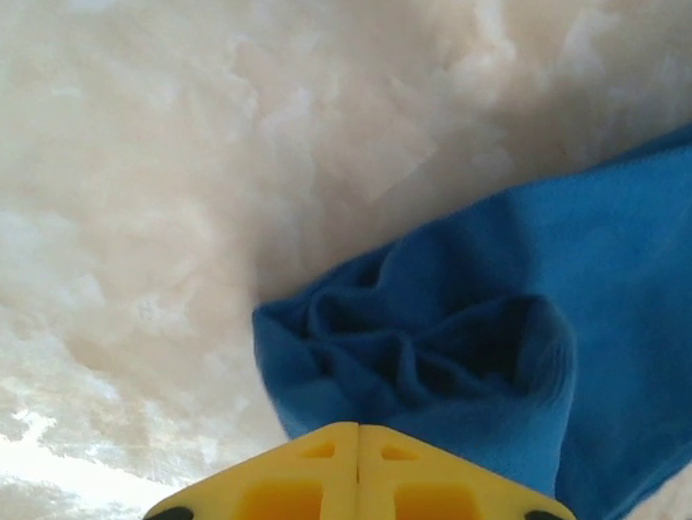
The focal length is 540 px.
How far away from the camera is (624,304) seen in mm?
283

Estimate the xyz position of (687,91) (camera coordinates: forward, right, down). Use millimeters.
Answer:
(266, 173, -86)

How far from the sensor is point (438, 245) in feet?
0.692

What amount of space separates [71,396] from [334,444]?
0.412 ft

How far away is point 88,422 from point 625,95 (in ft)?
0.859

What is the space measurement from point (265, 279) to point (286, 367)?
33 millimetres

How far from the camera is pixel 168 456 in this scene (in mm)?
196

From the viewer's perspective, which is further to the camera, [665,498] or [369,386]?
[665,498]

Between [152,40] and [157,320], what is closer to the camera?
[152,40]

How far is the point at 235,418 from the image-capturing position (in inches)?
8.02

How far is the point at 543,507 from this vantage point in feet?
0.214

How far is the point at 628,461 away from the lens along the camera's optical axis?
303 millimetres

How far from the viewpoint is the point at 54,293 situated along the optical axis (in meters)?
0.162

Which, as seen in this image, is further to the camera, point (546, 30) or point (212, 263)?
point (546, 30)

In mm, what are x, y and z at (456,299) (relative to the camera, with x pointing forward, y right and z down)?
(217, 44, 16)

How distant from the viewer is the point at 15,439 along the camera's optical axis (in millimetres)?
170

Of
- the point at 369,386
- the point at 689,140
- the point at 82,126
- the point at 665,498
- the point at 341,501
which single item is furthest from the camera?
the point at 665,498

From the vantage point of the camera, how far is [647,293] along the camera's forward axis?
287 mm

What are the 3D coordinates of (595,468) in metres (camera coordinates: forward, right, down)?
(0.296, 0.139, 0.116)

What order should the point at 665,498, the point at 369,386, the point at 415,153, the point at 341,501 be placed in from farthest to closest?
1. the point at 665,498
2. the point at 415,153
3. the point at 369,386
4. the point at 341,501

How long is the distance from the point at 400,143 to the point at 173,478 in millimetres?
150

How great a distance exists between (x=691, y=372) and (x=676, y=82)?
0.166 m

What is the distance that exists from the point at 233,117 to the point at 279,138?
1.7 centimetres
